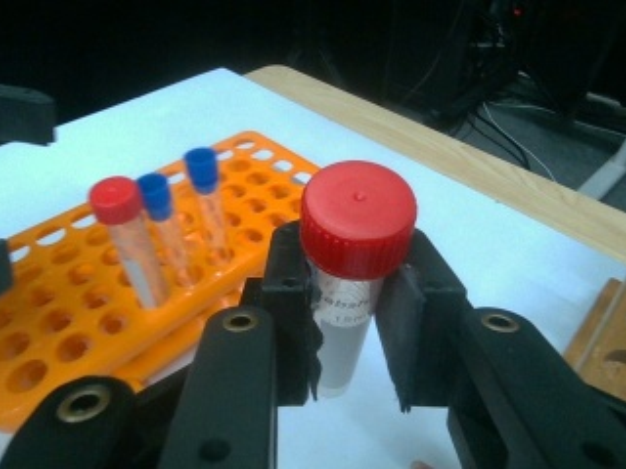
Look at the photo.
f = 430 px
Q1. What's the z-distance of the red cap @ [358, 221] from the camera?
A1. Roughly 7.6cm

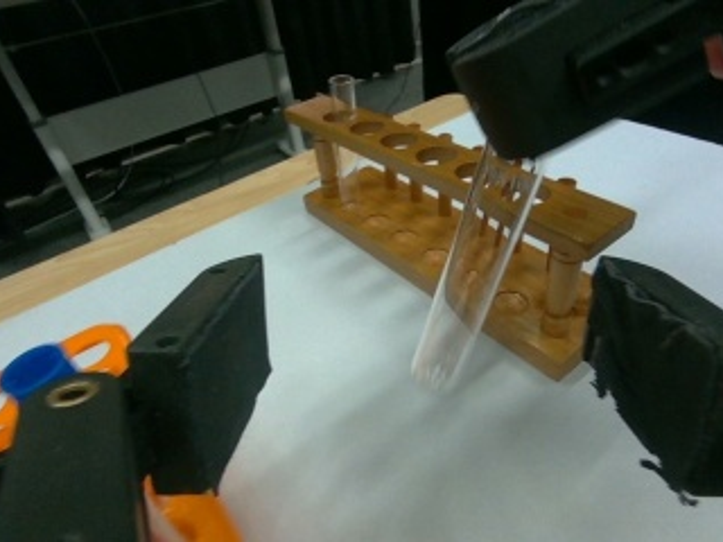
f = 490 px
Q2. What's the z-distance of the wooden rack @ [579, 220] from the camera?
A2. Roughly 20.5cm

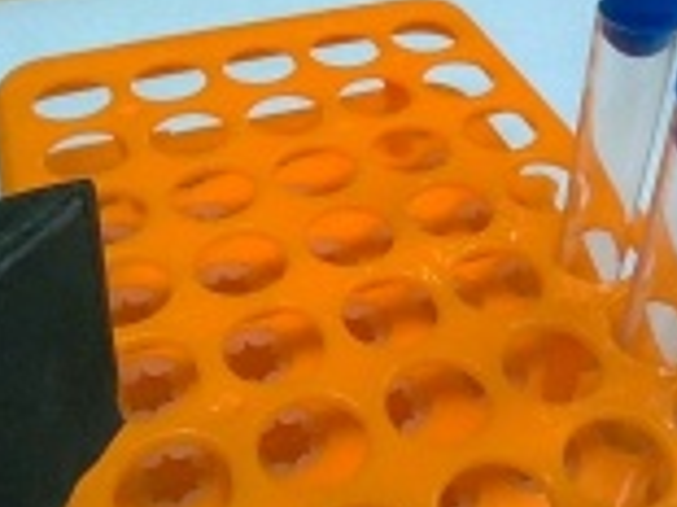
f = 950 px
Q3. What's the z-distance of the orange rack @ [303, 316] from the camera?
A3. Roughly 18.1cm

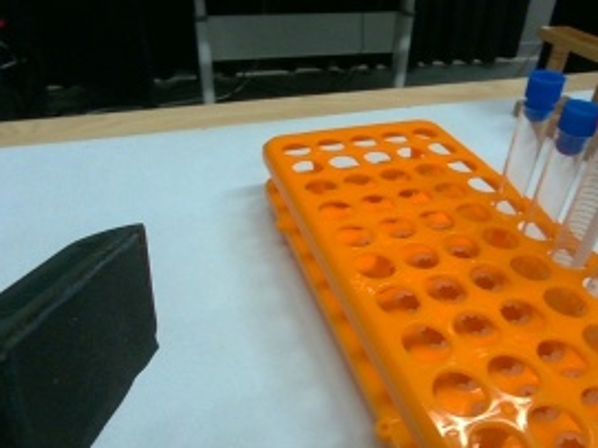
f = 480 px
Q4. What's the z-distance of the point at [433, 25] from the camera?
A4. Roughly 234.0cm

